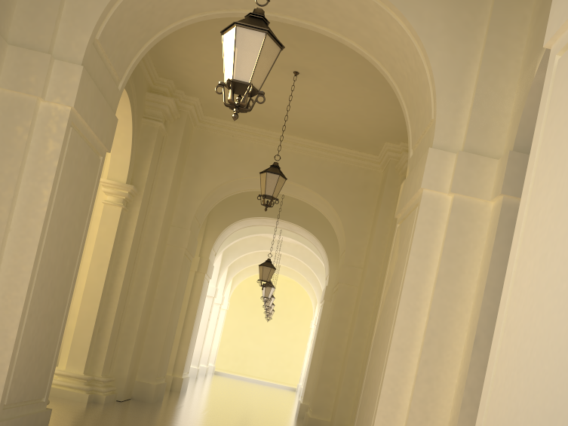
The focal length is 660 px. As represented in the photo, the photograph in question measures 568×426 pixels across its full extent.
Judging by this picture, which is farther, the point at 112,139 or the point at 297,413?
the point at 297,413

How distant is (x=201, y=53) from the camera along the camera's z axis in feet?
41.1

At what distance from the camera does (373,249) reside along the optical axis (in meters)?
14.3

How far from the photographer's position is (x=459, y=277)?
21.4 feet

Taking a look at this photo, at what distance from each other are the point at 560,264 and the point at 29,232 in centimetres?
530

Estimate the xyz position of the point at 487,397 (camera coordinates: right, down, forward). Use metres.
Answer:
(1.05, 0.94, 3.26)

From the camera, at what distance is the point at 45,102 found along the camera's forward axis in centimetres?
692

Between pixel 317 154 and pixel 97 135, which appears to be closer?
pixel 97 135

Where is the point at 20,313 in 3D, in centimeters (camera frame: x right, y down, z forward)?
(-256, 98, 647)

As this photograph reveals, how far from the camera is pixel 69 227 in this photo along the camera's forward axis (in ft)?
24.4

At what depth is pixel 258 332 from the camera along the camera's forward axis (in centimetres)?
4107

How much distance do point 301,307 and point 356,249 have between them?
1051 inches

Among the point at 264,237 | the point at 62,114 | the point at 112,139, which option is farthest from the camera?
the point at 264,237

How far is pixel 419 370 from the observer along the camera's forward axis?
6.31 meters

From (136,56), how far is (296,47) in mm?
3683

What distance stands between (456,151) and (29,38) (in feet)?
14.3

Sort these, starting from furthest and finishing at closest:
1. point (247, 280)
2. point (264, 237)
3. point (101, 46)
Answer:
point (247, 280) > point (264, 237) > point (101, 46)

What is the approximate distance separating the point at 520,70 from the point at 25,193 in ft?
16.7

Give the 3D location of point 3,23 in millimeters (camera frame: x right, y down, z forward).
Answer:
(-2655, -1755, 6813)

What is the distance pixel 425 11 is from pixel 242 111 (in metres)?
2.85

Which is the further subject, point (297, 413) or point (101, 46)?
point (297, 413)

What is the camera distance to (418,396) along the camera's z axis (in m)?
6.25

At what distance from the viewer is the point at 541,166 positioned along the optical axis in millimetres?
3407
